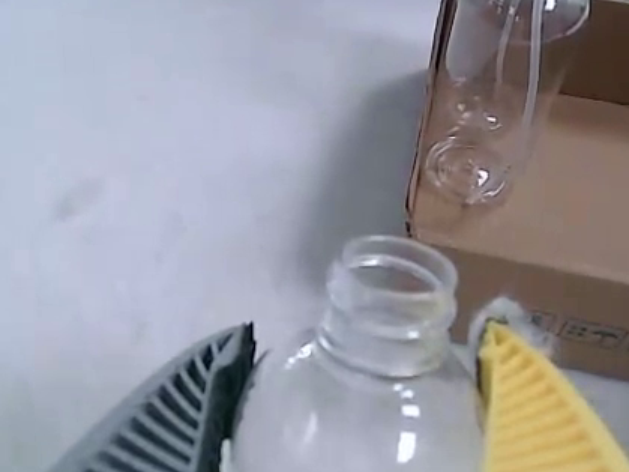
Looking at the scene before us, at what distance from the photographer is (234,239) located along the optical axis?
0.860 feet

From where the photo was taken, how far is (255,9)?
0.365m

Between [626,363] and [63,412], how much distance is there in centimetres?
18.3

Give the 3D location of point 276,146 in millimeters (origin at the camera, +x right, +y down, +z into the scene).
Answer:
(-16, -39, 297)

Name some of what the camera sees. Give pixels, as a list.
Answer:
- uncapped clear bottle (361, 468)

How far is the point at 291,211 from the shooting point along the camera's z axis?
0.272 metres

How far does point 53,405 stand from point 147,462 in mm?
144

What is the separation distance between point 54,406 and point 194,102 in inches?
6.02

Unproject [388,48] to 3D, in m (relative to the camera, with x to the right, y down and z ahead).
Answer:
(0.037, -0.095, 0.343)

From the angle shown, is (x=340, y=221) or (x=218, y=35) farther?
(x=218, y=35)

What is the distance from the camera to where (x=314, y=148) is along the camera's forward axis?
29.6 cm

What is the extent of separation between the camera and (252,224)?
0.267m

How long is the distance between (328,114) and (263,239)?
7.8cm

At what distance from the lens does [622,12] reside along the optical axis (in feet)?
0.975

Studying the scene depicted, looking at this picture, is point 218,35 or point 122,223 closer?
point 122,223

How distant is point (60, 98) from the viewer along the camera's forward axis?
319mm

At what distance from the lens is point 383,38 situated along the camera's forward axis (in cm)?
34.9
